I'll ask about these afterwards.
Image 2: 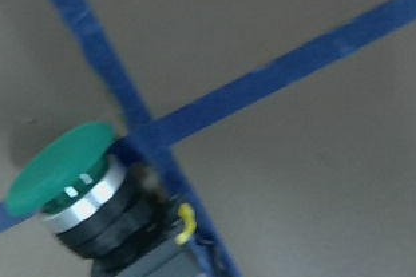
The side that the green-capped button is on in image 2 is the left.
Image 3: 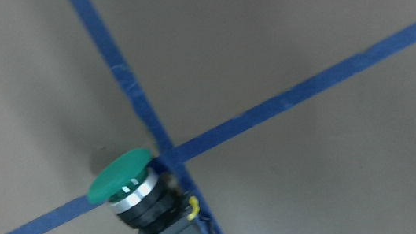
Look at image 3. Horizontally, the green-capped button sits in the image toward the left.
